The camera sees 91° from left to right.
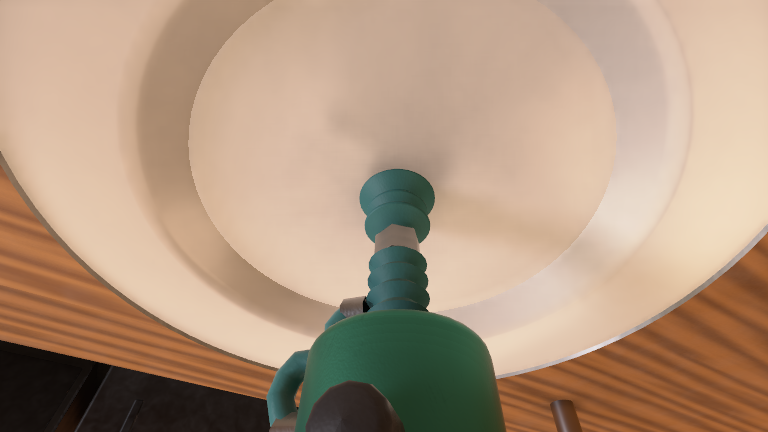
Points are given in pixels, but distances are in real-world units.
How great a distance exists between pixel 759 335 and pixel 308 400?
780mm

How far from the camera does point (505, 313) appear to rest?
0.158m

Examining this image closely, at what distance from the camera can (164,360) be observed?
2.173 feet

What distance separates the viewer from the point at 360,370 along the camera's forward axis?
0.208ft

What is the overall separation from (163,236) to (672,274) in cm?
17.3

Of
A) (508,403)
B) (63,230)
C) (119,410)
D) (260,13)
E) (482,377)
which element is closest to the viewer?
(482,377)

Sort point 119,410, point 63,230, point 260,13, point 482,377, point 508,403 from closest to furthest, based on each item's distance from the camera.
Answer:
point 482,377 < point 260,13 < point 63,230 < point 508,403 < point 119,410

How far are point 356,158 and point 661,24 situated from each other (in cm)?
7.9

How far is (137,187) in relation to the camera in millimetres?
112

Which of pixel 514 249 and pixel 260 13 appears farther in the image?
pixel 514 249

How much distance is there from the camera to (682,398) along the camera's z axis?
72.7 centimetres

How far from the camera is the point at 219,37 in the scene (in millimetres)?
90

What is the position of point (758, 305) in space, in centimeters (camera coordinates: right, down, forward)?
(51.2, 12.2, 51.8)

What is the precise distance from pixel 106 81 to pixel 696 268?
0.181 metres

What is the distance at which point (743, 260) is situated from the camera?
45.6 centimetres

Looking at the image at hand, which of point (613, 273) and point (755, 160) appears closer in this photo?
point (755, 160)

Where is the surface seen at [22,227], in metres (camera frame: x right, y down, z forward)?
(-0.394, 0.013, 0.412)

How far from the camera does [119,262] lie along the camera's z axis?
0.431 feet

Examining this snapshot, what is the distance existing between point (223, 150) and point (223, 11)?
0.135ft

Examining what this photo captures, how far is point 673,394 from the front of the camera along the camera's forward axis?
2.347ft

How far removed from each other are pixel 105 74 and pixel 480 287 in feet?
0.458

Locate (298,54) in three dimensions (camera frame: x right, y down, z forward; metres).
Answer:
(-0.021, -0.040, 0.094)

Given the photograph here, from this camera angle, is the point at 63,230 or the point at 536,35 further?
the point at 63,230
